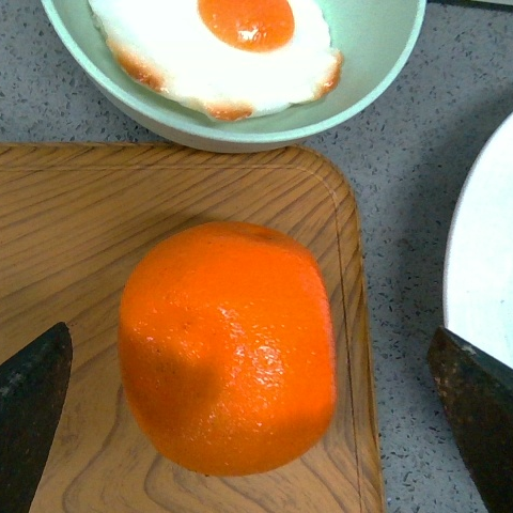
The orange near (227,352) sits 0.7 cm from the gripper's fingertips.
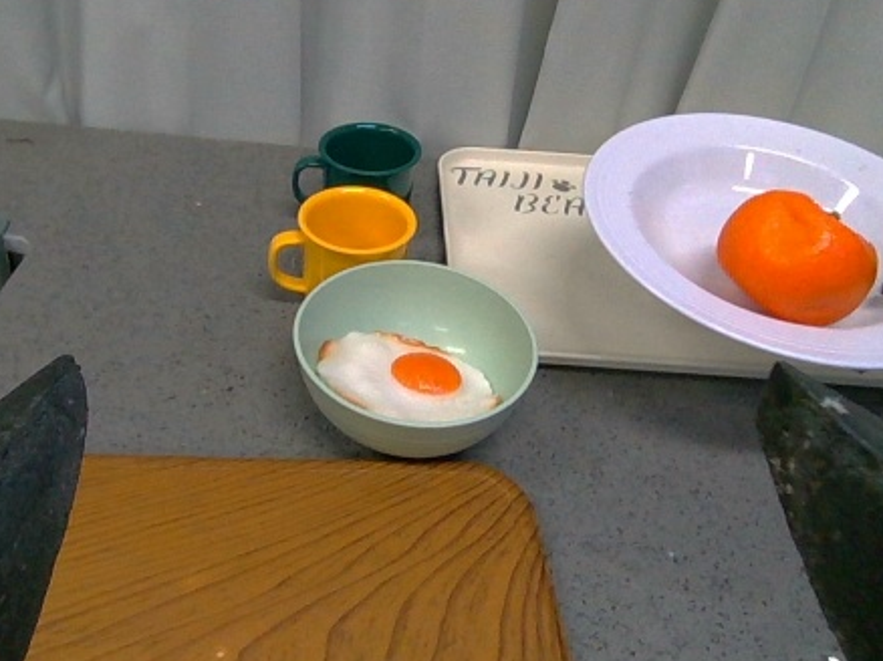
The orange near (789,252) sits 41.6 cm from the gripper's fingertips.
